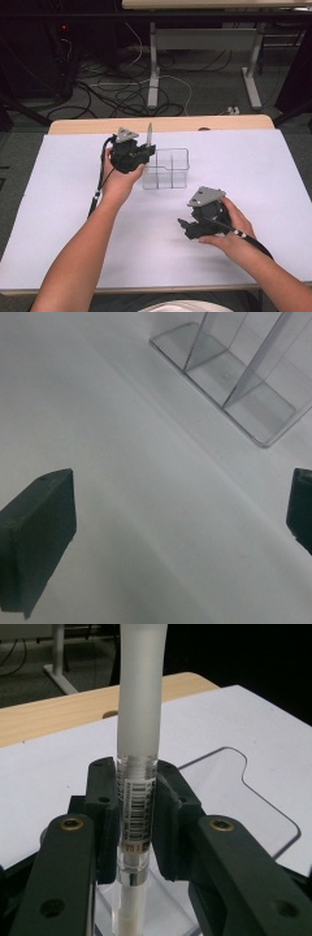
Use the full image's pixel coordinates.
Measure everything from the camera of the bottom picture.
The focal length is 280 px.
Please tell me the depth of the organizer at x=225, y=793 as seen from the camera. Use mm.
Its depth is about 191 mm.
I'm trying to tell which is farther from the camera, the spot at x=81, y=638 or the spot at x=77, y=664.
The spot at x=81, y=638 lies farther out.
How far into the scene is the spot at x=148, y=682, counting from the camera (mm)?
It's about 89 mm away.
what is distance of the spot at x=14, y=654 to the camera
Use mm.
Its depth is about 1738 mm.
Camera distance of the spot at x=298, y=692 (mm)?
Maybe 738 mm.
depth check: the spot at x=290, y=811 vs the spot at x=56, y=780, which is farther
The farther one is the spot at x=290, y=811.
